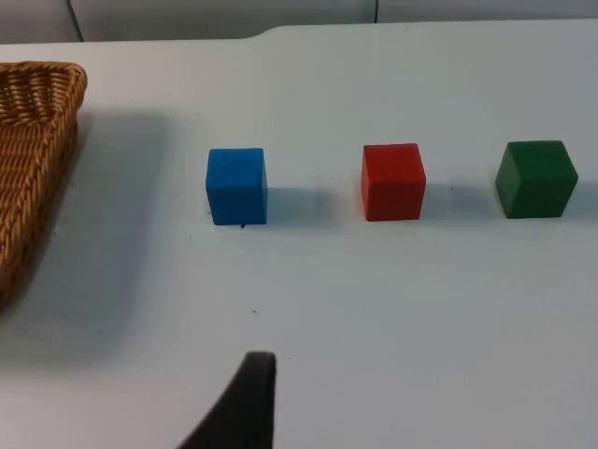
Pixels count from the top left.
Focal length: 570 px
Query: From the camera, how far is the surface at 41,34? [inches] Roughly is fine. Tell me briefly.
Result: Depth: 33 inches.
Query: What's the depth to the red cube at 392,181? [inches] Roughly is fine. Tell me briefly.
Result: About 19 inches from the camera.
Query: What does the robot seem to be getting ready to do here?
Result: It looks like it may be about to pick up the blocks, perhaps to put them in the basket.
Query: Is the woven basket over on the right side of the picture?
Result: No, it's on the left.
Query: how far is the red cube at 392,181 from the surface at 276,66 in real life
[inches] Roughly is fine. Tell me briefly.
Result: Roughly 11 inches in a straight line.
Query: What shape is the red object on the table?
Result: A cube
